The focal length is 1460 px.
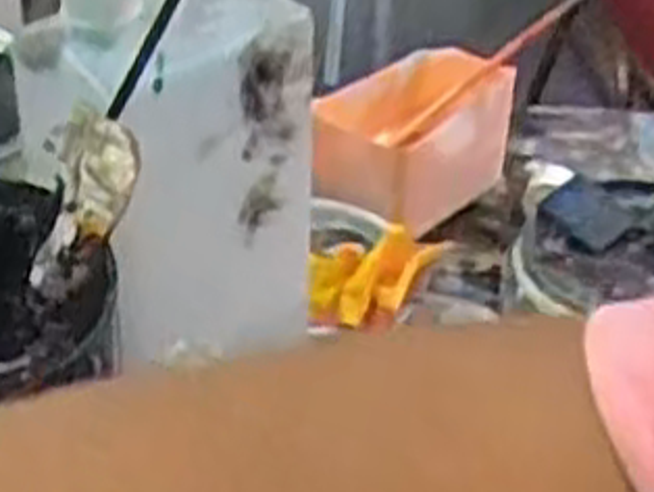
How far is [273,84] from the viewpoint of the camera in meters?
0.51

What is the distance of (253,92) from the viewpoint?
504mm

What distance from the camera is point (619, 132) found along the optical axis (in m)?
0.84

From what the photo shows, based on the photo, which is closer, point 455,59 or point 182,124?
point 182,124

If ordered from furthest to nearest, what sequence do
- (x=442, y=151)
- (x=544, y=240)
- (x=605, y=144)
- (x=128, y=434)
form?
(x=605, y=144), (x=442, y=151), (x=544, y=240), (x=128, y=434)

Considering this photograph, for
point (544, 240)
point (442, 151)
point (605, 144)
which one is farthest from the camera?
point (605, 144)

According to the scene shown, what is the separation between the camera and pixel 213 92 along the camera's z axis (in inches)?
19.33

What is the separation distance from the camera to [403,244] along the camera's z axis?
2.205ft

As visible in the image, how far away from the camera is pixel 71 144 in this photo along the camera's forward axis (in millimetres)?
442

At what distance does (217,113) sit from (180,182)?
33mm

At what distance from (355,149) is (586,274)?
0.12 m

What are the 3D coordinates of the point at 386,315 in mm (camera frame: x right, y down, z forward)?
(25, 30, 637)

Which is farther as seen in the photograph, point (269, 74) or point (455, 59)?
point (455, 59)

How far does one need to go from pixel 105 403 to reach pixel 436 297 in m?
0.45

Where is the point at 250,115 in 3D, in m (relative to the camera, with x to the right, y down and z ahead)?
(-0.026, -0.046, 0.511)

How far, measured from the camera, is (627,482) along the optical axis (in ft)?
0.88

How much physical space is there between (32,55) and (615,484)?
0.29 meters

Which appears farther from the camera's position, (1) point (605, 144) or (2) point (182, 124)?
(1) point (605, 144)

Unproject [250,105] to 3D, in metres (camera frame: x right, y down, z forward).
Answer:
(-0.026, -0.049, 0.508)

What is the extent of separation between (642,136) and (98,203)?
0.48m

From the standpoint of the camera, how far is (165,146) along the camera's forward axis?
504mm

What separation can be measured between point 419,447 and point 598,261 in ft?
1.43

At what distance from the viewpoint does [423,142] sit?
0.74m
